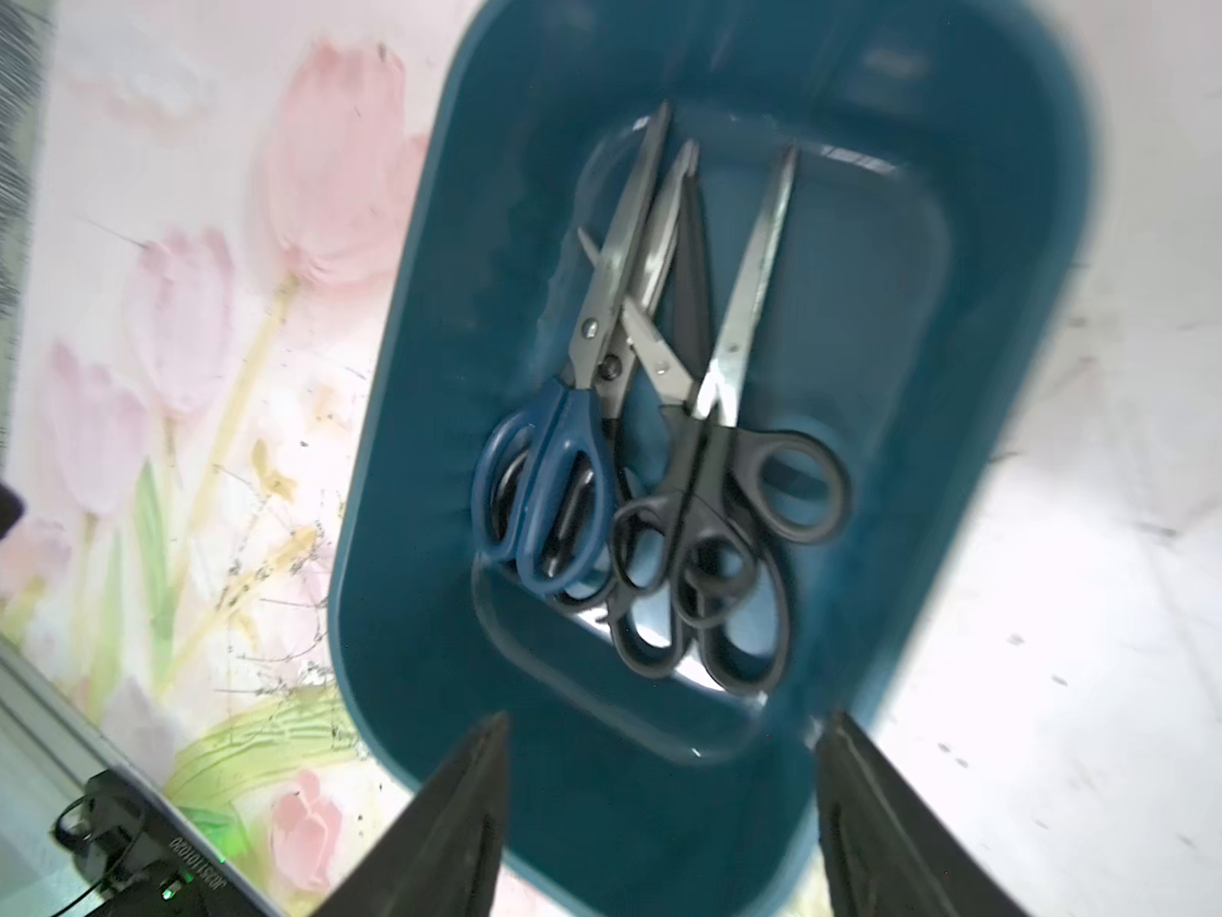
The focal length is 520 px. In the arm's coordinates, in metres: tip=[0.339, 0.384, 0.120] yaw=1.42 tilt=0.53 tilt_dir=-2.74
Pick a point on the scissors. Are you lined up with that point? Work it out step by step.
Scissors: at (553, 428)
Where the gripper would land: (735, 598)
Offset right in the image ≈ -0.069 m
Offset up in the image ≈ 0.057 m
Image right, in the arm's axes = (cos(yaw), sin(yaw)) = (cos(1.42), sin(1.42)) = (0.150, 0.989)
Image up, in the arm's axes = (-sin(yaw), cos(yaw)) = (-0.989, 0.150)
Move = offset right × image right + offset up × image up = -0.069 × (0.150, 0.989) + 0.057 × (-0.989, 0.150) = (-0.067, -0.060) m
New position = tip + move = (0.339, 0.384) + (-0.067, -0.060) = (0.272, 0.324) m
Distance to move = √((-0.067)² + (-0.060)²) = 0.090 m
Lined up (within 0.02 m)? 0.090 ≥ 0.02, so no
